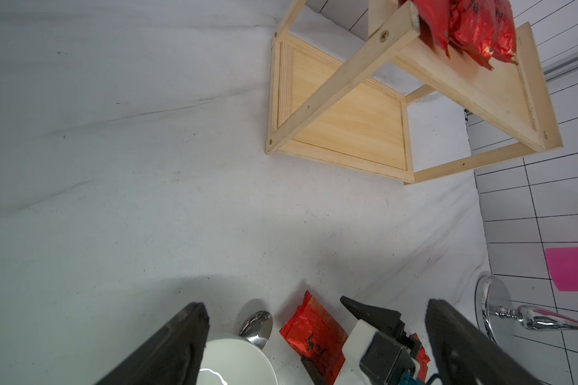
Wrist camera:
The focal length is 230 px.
Input: whats the distance gripper tips -> the red sachet at (313,334)
Output: 22 cm.
